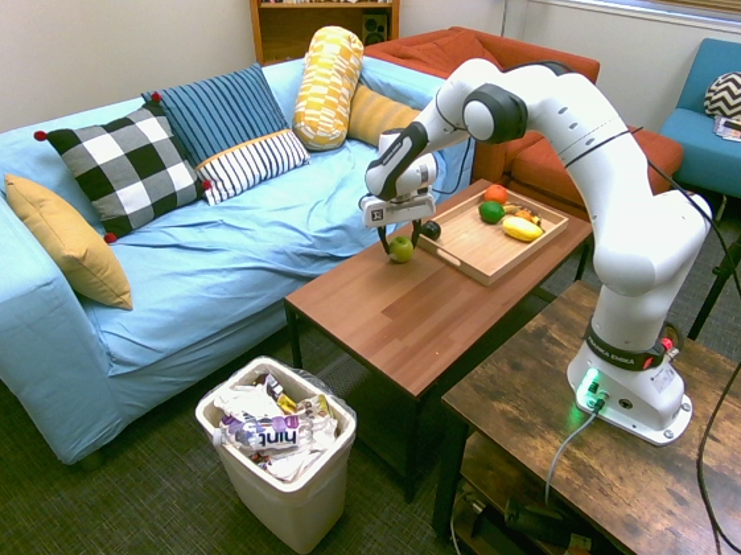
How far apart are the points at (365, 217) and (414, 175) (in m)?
0.22
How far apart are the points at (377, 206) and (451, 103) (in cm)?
42.6
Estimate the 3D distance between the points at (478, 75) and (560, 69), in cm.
14.2
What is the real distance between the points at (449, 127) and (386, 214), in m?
0.40
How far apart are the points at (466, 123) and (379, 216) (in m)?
0.43
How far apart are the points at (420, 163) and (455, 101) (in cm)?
24.9
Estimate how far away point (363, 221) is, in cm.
138.6
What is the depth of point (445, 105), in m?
1.03
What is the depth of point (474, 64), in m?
0.97
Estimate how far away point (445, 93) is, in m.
1.03
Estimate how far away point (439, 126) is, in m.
1.05
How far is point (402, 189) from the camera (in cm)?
121.8
